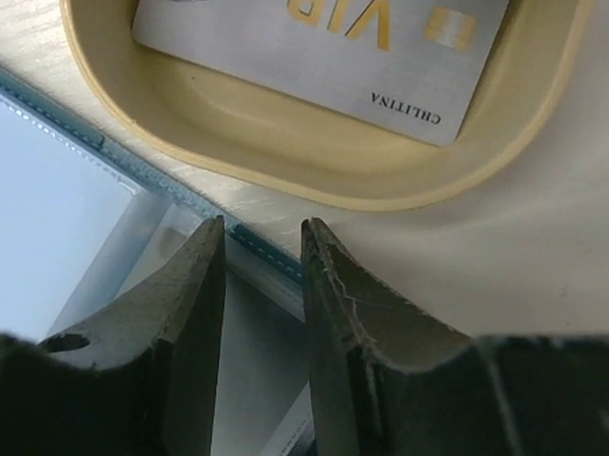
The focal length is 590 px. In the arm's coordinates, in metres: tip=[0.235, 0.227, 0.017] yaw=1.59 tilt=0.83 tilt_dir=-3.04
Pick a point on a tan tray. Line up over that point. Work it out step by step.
Tan tray: at (244, 132)
Spot straight below the gripper: (265, 221)
Error right in the image: about -0.006 m
Error up in the image: about 0.024 m
Image right, in the arm's axes = (cos(yaw), sin(yaw)) = (cos(1.59), sin(1.59)) = (-0.019, 1.000)
Image up, in the arm's axes = (-sin(yaw), cos(yaw)) = (-1.000, -0.019)
Move = error right * image right + error up * image up = -0.006 * (-0.019, 1.000) + 0.024 * (-1.000, -0.019) = (-0.024, -0.006) m
Goal = tip + move = (0.235, 0.227) + (-0.024, -0.006) = (0.211, 0.221) m
Distance to move = sqrt((-0.024)^2 + (-0.006)^2) = 0.025 m
Lined up before moving (within 0.02 m)? 0.025 >= 0.02, so no
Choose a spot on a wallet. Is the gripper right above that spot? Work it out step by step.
Wallet: at (3, 222)
Spot straight below the gripper: (265, 221)
Error right in the image: about -0.071 m
Error up in the image: about 0.000 m
Image right, in the arm's axes = (cos(yaw), sin(yaw)) = (cos(1.59), sin(1.59)) = (-0.019, 1.000)
Image up, in the arm's axes = (-sin(yaw), cos(yaw)) = (-1.000, -0.019)
Move = error right * image right + error up * image up = -0.071 * (-0.019, 1.000) + 0.000 * (-1.000, -0.019) = (0.001, -0.071) m
Goal = tip + move = (0.235, 0.227) + (0.001, -0.071) = (0.236, 0.156) m
Distance to move = sqrt(0.001^2 + (-0.071)^2) = 0.071 m
Lined up (within 0.02 m)? 0.071 >= 0.02, so no
